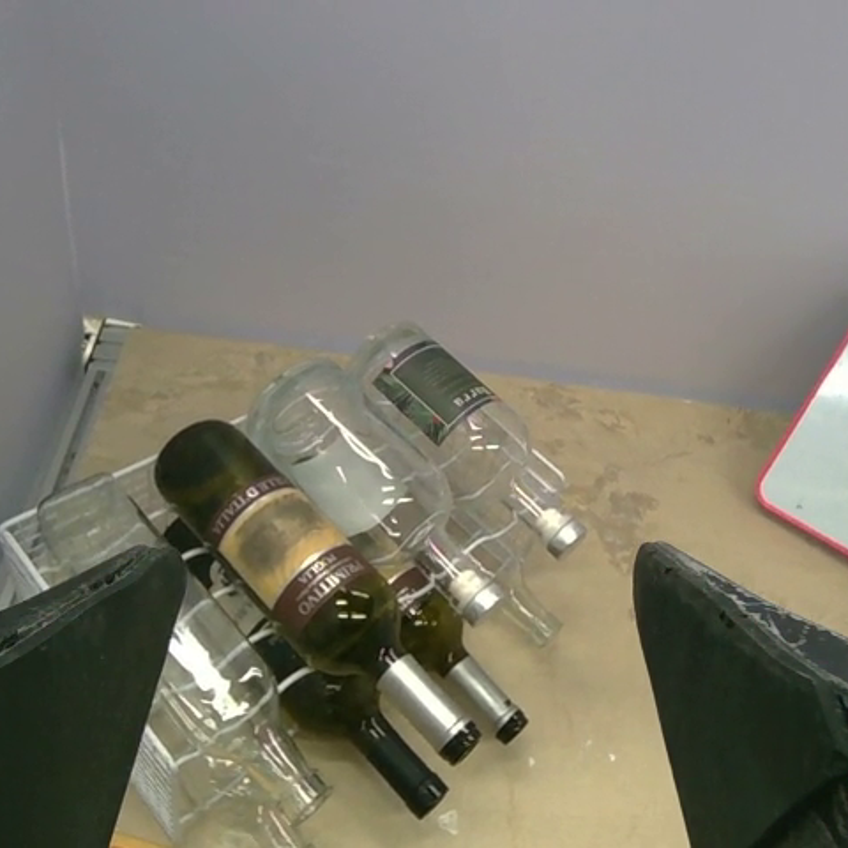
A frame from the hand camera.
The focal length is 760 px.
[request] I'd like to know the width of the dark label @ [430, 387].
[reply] About 7.6 cm.
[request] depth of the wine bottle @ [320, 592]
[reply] About 47.9 cm.
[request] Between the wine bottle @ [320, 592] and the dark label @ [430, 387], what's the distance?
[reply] About 19.6 cm.
